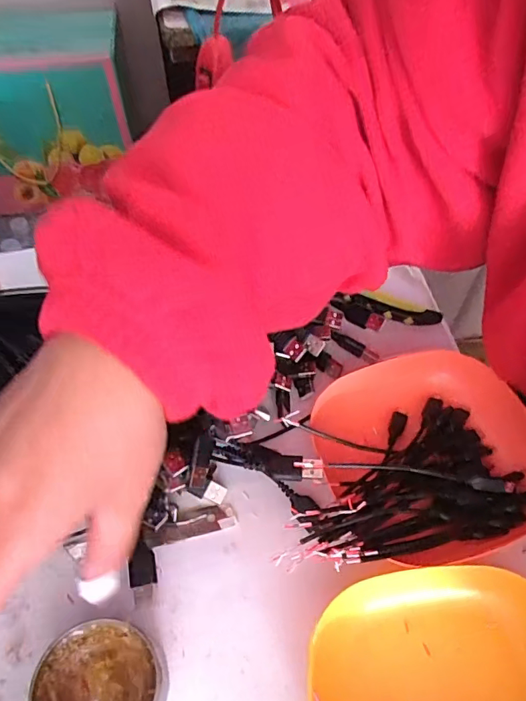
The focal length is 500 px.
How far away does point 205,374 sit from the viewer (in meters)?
0.198

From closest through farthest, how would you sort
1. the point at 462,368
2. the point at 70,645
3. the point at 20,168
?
1. the point at 70,645
2. the point at 462,368
3. the point at 20,168

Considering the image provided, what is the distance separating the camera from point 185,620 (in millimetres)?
270

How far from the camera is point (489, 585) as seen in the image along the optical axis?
25.4cm

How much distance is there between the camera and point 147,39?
988mm

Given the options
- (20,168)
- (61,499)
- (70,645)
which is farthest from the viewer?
(20,168)

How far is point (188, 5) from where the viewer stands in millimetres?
688

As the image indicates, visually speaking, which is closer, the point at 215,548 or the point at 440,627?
the point at 440,627

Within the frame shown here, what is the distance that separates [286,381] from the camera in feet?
1.151

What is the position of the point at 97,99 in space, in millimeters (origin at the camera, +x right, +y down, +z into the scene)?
(-246, -361, 822)

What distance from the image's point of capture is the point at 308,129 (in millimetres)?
242

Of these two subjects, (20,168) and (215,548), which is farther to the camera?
(20,168)

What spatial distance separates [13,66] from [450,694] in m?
0.884

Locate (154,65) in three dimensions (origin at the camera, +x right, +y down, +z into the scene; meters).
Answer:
(-0.202, -0.519, 1.044)

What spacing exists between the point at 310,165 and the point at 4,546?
0.682ft

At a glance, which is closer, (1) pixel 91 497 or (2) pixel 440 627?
(1) pixel 91 497

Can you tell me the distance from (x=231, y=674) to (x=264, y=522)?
0.088 m

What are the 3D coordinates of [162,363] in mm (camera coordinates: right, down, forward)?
(-38, 7, 190)

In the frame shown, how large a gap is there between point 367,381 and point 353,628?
0.160 meters

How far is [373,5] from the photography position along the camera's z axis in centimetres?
24.9

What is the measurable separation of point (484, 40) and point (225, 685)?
32.6 cm

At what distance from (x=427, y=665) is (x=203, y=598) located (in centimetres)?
13.3

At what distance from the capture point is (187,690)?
0.815 feet
